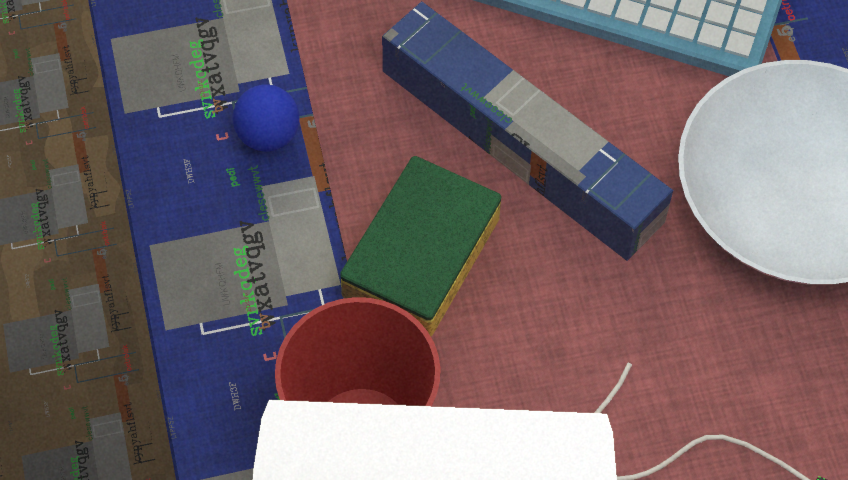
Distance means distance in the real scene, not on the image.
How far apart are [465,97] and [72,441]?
99.9 cm

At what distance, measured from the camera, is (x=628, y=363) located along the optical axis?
108.9 centimetres

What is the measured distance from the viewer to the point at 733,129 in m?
1.153

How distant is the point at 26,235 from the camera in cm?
210.9

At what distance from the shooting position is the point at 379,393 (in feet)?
3.533

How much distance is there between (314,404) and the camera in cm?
53.0

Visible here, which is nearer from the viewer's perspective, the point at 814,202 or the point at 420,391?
the point at 420,391

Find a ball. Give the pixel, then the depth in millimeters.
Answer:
(266, 117), 1130 millimeters

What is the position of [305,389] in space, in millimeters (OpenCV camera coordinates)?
(-69, 87, 1039)

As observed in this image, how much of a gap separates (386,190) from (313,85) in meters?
0.094

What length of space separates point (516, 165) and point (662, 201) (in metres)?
0.101

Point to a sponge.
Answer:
(422, 242)

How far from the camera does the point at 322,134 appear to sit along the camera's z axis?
116.9 cm

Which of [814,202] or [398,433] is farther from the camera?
[814,202]

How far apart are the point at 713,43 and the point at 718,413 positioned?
0.258 m

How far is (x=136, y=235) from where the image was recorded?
1134 millimetres

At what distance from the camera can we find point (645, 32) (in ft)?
3.914

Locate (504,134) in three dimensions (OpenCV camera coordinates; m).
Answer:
(0.051, -0.066, 1.127)

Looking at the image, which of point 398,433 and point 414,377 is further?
point 414,377
